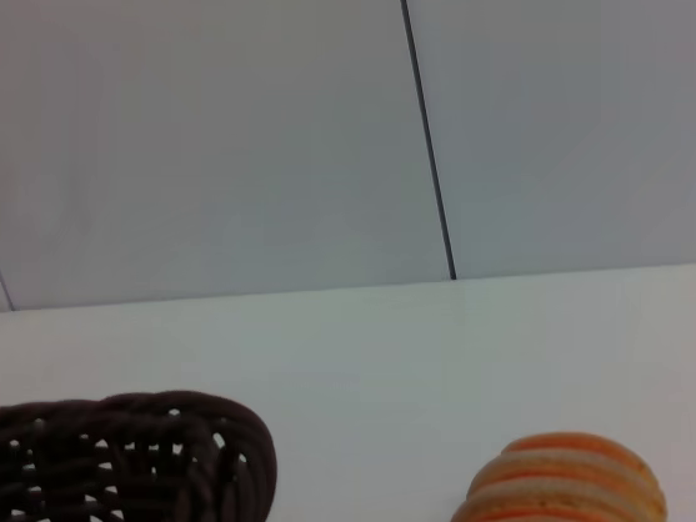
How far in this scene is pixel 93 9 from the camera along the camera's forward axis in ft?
1.77

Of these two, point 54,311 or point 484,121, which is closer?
point 484,121

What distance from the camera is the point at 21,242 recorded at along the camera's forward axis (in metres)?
0.65

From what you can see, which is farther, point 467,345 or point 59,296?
point 59,296

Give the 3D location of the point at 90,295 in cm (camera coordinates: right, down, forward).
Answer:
(-22.0, 3.0, 65.9)

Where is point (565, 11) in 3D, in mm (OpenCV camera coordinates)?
(129, -148, 450)

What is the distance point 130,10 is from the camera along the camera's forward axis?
1.742 ft

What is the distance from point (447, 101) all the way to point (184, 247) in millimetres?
246

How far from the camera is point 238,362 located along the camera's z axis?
52.1 centimetres

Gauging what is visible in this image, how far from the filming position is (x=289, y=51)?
1.675ft

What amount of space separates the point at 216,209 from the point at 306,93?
0.401 feet

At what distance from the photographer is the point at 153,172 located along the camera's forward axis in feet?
1.92

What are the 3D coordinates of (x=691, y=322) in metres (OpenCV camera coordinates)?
(0.203, 0.037, 0.445)

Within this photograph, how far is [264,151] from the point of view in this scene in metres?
0.55

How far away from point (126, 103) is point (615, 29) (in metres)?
0.34

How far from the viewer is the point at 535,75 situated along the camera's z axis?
0.47 metres

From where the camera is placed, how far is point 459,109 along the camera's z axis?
49.3cm

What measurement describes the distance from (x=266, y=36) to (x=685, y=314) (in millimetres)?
320

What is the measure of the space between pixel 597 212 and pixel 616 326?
0.08m

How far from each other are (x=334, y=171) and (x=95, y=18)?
0.649 feet
